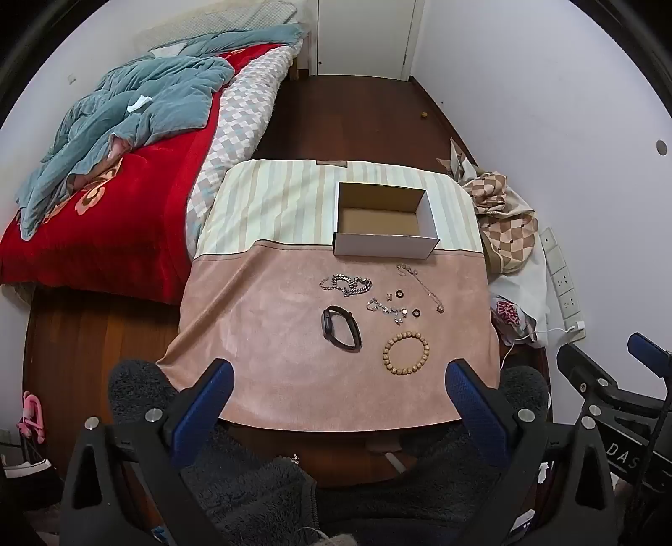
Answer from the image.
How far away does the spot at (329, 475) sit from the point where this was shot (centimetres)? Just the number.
66.1
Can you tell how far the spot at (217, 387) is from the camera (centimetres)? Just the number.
9.6
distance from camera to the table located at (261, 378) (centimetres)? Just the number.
37.7
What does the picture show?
A bedroom seen from above, with a covered table holding an open box and several pieces of jewelry in front of a seated person, and a bed to the left.
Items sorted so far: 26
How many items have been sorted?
26 items
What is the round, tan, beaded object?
It is a beaded bracelet.
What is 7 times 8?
7 times 8 is 56.
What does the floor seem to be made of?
Dark reddish-brown wood.
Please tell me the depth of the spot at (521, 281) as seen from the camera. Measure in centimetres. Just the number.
78.0
